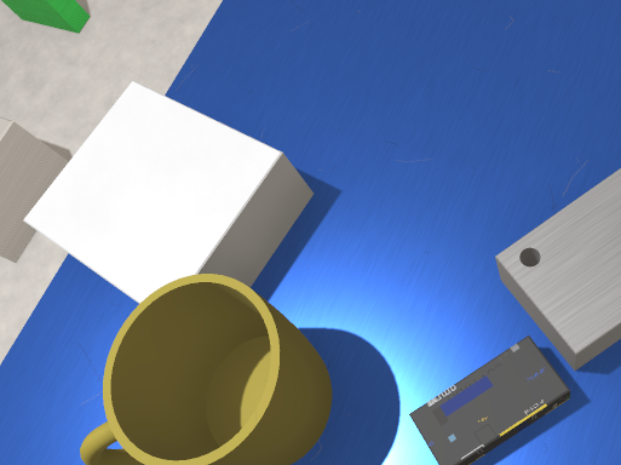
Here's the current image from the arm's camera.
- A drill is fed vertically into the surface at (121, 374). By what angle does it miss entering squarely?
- 90 degrees.
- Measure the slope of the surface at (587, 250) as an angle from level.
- 0 degrees.
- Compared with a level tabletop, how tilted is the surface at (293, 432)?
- 87 degrees.
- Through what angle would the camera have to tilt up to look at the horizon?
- 59 degrees.
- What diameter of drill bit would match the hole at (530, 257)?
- 0.9 cm.
